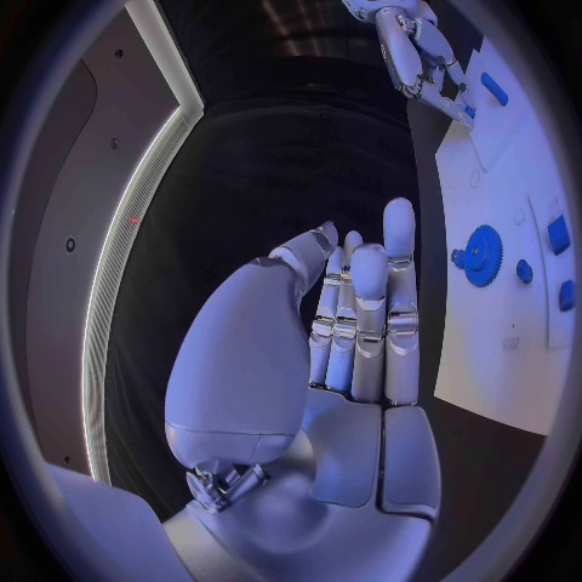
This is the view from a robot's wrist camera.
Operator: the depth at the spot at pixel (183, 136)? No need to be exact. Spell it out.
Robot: eight hundred fifty-five millimetres
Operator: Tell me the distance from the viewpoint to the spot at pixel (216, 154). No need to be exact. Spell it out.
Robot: seven hundred sixty-seven millimetres
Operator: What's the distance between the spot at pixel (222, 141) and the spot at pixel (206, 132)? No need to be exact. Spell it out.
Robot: two hundred thirty-three millimetres
